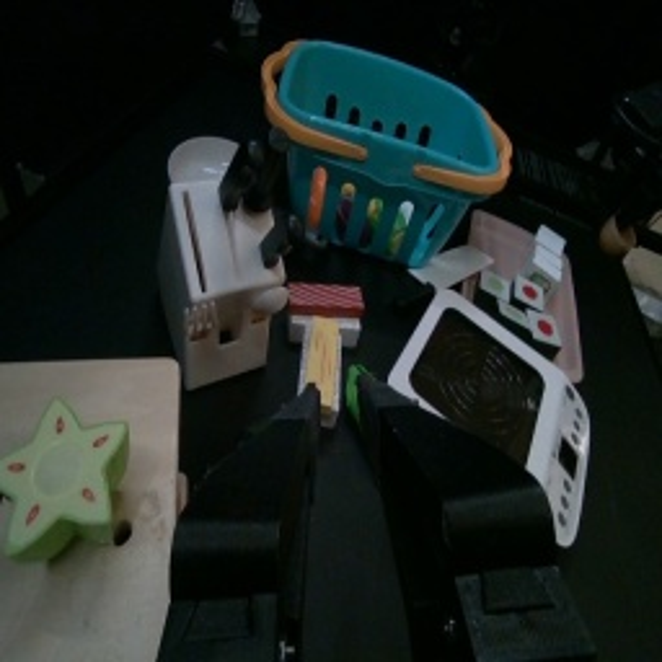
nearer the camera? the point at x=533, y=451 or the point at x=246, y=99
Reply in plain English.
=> Of the point at x=246, y=99 and the point at x=533, y=451, the one nearer the lens is the point at x=533, y=451.
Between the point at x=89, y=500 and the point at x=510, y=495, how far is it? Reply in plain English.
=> Between the point at x=510, y=495 and the point at x=89, y=500, the distance is 18.1 centimetres.
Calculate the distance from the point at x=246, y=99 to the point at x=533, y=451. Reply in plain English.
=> Measured point to point, the point at x=246, y=99 and the point at x=533, y=451 are 54.8 centimetres apart.
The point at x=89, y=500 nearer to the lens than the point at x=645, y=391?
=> yes
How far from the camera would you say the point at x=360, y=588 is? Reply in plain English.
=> The point at x=360, y=588 sits 29.6 centimetres from the camera.
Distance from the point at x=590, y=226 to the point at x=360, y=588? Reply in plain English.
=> A string stretched from the point at x=360, y=588 to the point at x=590, y=226 would measure 61.2 centimetres.
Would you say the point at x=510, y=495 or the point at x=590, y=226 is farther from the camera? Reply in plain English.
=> Of the point at x=510, y=495 and the point at x=590, y=226, the one farther from the camera is the point at x=590, y=226.
